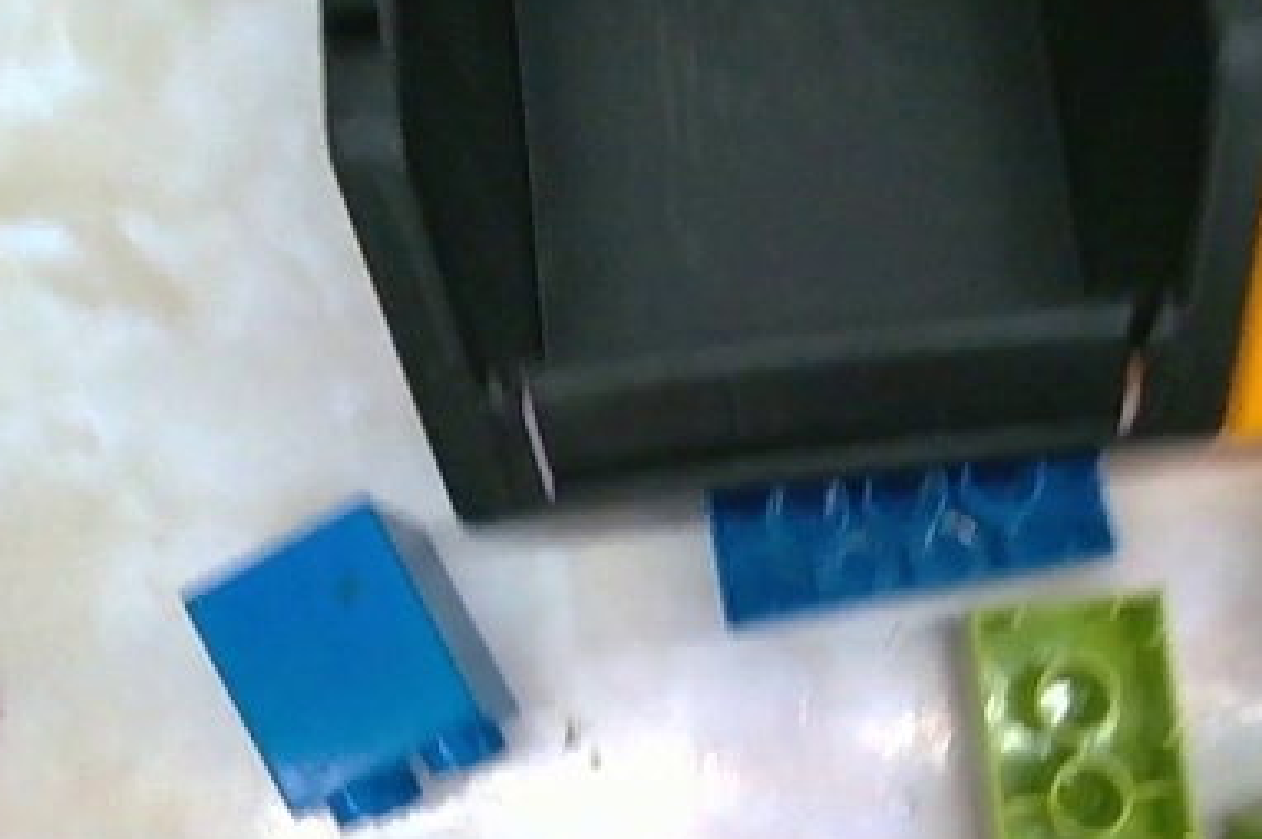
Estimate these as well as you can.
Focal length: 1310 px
Q: I need the width of the blue brick at (840, 540).
A: 0.8 inches, roughly.
Q: How far away does the black container sit from the point where this was shot?
A: The camera is 9.5 inches from the black container.
Q: What does the blue brick at (840, 540) measure lengthwise?
A: 2.5 inches or so.
Q: Taking depth into account, what's the distance between the blue brick at (840, 540) and the black container at (804, 77)?
A: Close to 3.6 inches.
